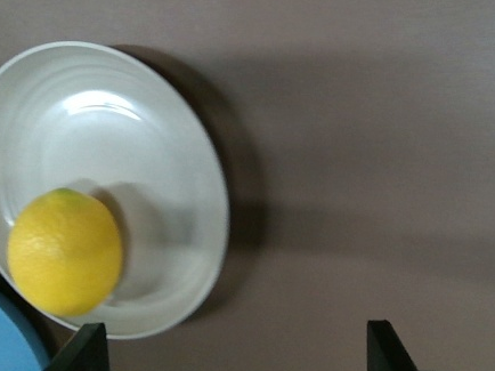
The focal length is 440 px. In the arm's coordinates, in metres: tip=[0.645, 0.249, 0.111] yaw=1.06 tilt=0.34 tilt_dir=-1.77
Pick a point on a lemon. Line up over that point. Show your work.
Lemon: pixel (65, 247)
Spot straight below the gripper: (306, 225)
Gap right in the picture ~ -0.131 m
Gap up in the picture ~ -0.007 m
Picture right, in the arm's axes = (cos(yaw), sin(yaw)) = (cos(1.06), sin(1.06)) = (0.489, 0.872)
Picture up, in the arm's axes = (-sin(yaw), cos(yaw)) = (-0.872, 0.489)
Move = gap right * picture right + gap up * picture up = -0.131 * (0.489, 0.872) + (-0.007) * (-0.872, 0.489) = (-0.058, -0.118) m
Target = tip + move = (0.645, 0.249) + (-0.058, -0.118) = (0.587, 0.131) m
Length of the move = sqrt((-0.058)**2 + (-0.118)**2) = 0.131 m
Lined up to begin with (within 0.02 m)? 0.131 >= 0.02, so no
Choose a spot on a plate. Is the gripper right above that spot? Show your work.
Plate: pixel (73, 115)
Spot straight below the gripper: (306, 225)
Gap right in the picture ~ -0.157 m
Gap up in the picture ~ 0.064 m
Picture right, in the arm's axes = (cos(yaw), sin(yaw)) = (cos(1.06), sin(1.06)) = (0.489, 0.872)
Picture up, in the arm's axes = (-sin(yaw), cos(yaw)) = (-0.872, 0.489)
Move = gap right * picture right + gap up * picture up = -0.157 * (0.489, 0.872) + 0.064 * (-0.872, 0.489) = (-0.133, -0.106) m
Target = tip + move = (0.645, 0.249) + (-0.133, -0.106) = (0.512, 0.143) m
Length of the move = sqrt((-0.133)**2 + (-0.106)**2) = 0.170 m
Lined up (within 0.02 m)? 0.170 >= 0.02, so no
